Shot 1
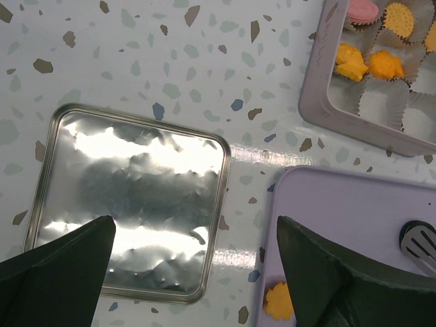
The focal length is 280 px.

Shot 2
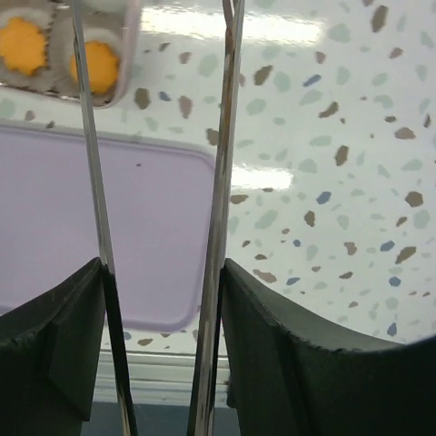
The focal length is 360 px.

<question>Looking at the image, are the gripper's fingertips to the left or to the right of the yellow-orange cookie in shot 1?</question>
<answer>left</answer>
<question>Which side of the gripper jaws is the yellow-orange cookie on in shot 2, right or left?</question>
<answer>left</answer>
